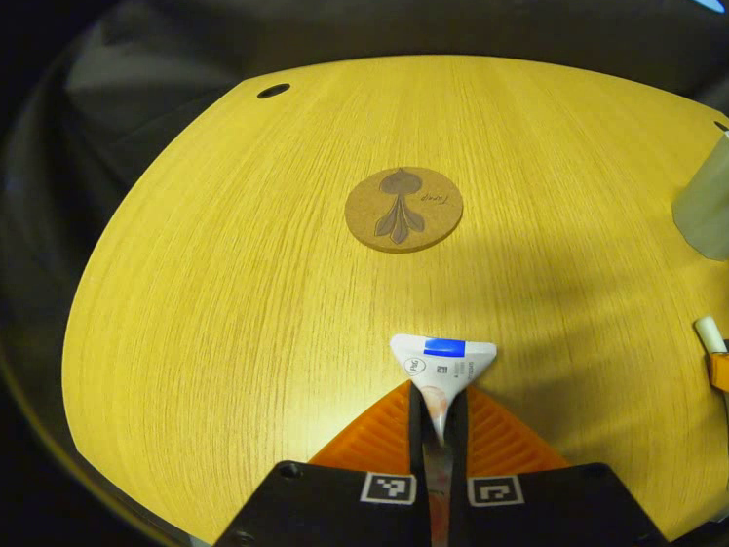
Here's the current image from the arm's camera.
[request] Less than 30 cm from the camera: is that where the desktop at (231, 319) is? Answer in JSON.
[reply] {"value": true}
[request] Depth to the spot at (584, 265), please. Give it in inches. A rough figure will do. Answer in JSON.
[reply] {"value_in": 6}
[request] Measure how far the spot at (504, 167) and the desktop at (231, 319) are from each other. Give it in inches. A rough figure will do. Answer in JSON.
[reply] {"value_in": 9}
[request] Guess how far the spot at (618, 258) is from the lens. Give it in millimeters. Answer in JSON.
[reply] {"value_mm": 152}
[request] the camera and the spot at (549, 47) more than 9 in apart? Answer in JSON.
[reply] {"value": true}
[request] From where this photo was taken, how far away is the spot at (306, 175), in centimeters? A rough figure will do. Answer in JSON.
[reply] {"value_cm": 26}
